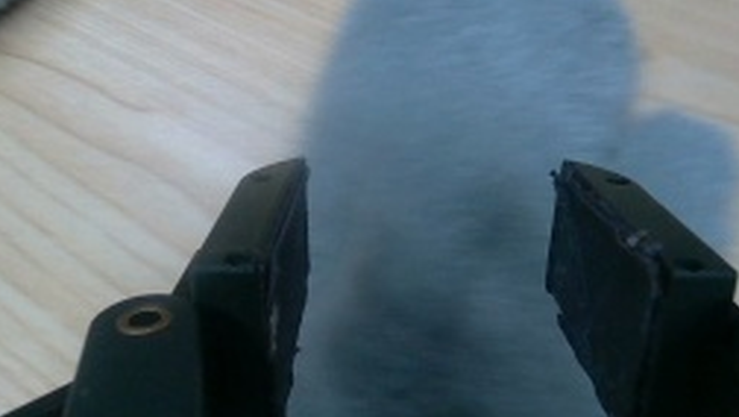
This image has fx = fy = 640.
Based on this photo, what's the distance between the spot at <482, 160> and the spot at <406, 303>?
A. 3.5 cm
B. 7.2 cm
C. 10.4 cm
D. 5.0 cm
A.
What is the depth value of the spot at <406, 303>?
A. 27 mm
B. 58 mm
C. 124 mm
C.
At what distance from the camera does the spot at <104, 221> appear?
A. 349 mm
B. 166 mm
B.
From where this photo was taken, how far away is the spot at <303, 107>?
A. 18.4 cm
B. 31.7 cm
A.
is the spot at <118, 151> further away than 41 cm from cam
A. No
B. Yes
A.
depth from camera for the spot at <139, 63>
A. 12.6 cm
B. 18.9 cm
B.
